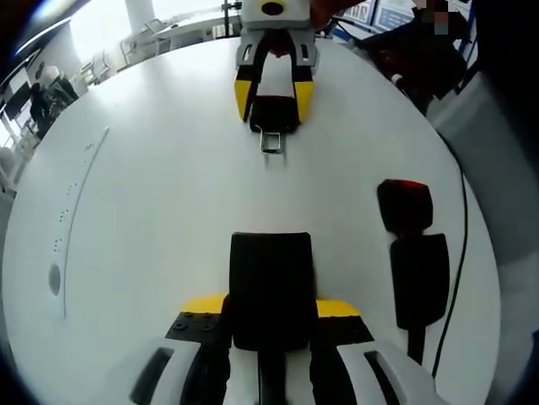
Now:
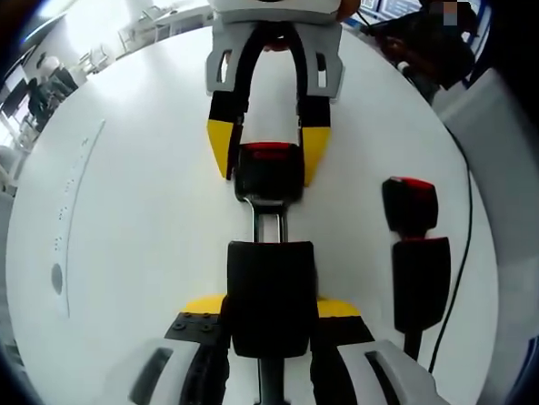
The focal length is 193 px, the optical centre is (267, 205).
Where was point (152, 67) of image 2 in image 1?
[154, 78]
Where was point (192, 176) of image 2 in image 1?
[194, 181]
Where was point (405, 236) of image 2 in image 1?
[401, 233]
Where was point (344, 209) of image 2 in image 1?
[342, 212]
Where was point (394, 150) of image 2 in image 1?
[388, 156]
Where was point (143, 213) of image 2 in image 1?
[145, 216]
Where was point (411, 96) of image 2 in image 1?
[404, 104]
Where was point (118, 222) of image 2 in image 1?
[120, 224]
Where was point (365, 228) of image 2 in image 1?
[363, 229]
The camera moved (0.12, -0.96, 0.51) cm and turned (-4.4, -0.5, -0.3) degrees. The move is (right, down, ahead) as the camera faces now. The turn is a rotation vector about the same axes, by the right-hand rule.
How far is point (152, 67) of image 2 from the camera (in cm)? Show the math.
Same point in image 1: (154, 78)
Lens distortion: too large to triangulate
Estimated depth ≈ 27.1 cm
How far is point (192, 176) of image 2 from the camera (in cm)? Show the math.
Same point in image 1: (194, 181)
Lens distortion: too large to triangulate
Estimated depth ≈ 16.2 cm
